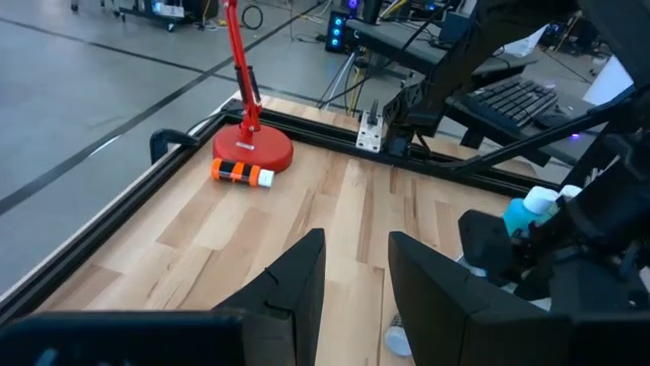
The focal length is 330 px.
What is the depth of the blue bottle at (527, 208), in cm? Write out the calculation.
Real span ≈ 3.4 cm
Opposite edges: (516, 198), (538, 218)
Span in pixels = √((538 − 516)² + (218 − 198)²) = 30 px
Distance from the camera = focal length × real span ÷ span in pixels = 330 × 3.4 ÷ 30 = 37.4 cm
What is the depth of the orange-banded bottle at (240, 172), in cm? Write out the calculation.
Real span ≈ 9.8 cm
Opposite edges: (213, 167), (272, 179)
Span in pixels = √((272 − 213)² + (179 − 167)²) = 60 px
Distance from the camera = focal length × real span ÷ span in pixels = 330 × 9.8 ÷ 60 = 53.9 cm
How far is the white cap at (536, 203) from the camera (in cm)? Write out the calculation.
Real span ≈ 3.2 cm
Opposite edges: (531, 211), (547, 189)
Span in pixels = √((547 − 531)² + (211 − 189)²) = 27 px
Distance from the camera = focal length × real span ÷ span in pixels = 330 × 3.2 ÷ 27 = 39.1 cm
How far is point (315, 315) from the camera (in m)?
0.083
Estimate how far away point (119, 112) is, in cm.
214.1
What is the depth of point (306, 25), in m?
4.797
